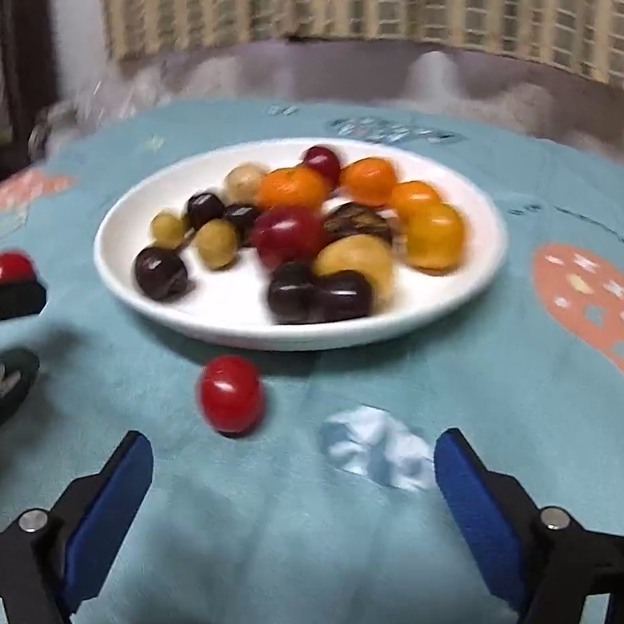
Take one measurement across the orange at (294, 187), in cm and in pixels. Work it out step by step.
True size ≈ 4.6 cm
Endpoints: (259, 186), (329, 188)
Size in the image = √((329 − 259)² + (188 − 186)²) = 70 px
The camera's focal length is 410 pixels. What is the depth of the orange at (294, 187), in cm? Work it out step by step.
Depth = focal length × true size / size in the image = 410 × 4.6 / 70 = 26.9 cm
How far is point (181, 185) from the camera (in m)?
0.309
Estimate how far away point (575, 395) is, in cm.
15.9
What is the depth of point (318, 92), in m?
0.963
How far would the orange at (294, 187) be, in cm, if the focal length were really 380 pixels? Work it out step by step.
Depth = focal length × true size / size in the image = 380 × 4.6 / 70 = 25.0 cm
